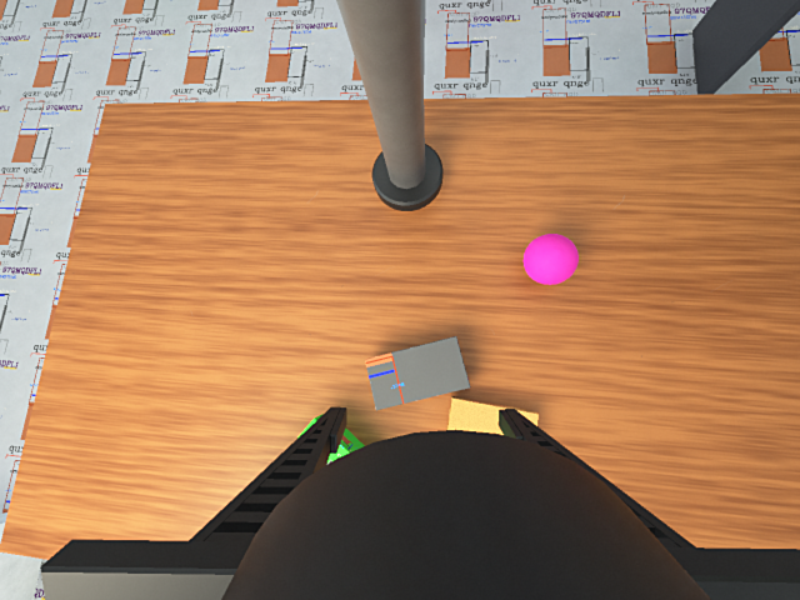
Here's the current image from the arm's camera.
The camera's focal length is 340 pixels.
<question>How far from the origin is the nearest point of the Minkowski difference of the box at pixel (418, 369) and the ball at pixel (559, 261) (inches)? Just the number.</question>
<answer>4</answer>
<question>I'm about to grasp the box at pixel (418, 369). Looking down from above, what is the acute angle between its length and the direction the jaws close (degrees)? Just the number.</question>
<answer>14</answer>
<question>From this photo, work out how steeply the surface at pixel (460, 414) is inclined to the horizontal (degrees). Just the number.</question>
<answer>0</answer>
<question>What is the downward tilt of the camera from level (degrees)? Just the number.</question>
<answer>78</answer>
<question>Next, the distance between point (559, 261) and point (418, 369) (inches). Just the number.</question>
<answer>7</answer>
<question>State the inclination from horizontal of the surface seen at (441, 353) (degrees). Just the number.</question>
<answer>0</answer>
